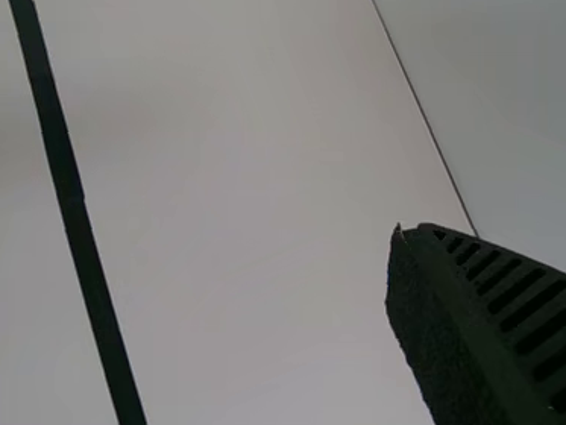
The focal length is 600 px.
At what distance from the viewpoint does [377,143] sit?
522mm

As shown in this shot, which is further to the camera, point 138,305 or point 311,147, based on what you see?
point 311,147

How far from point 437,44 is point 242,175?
0.201 meters

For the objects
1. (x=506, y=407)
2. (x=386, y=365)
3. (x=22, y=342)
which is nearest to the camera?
(x=506, y=407)

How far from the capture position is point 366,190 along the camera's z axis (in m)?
0.504

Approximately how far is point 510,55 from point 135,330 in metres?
0.336

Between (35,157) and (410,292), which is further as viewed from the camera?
(35,157)

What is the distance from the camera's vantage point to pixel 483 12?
46.2 centimetres

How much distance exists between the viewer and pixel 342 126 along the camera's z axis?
0.517 m

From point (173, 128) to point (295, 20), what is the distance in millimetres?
159

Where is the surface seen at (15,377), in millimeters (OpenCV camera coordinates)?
(-179, 111, 386)

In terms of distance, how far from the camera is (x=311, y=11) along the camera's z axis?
54.7cm

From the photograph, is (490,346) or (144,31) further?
(144,31)

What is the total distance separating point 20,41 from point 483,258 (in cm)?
45.7

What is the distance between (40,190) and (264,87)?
0.204 m

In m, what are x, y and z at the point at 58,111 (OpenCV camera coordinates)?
(-0.176, -0.079, 0.451)

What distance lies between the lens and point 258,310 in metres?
0.447

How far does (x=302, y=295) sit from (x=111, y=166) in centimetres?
17.7

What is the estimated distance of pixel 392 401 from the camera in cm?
45.5

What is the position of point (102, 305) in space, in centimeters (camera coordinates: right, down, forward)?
(-12.9, 6.7, 41.7)

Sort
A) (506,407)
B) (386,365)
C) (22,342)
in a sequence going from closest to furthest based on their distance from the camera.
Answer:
(506,407) < (22,342) < (386,365)

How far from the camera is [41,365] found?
1.290 ft

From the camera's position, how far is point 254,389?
429 mm
